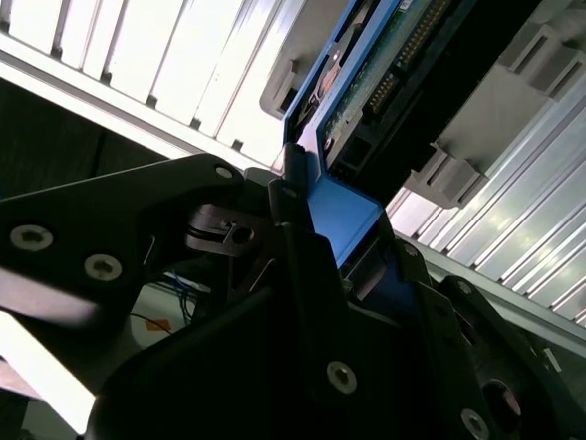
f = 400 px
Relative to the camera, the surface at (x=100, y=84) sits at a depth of 324 mm.
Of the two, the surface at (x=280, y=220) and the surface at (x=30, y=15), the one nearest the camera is the surface at (x=280, y=220).
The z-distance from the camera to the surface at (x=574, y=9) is 275 mm.
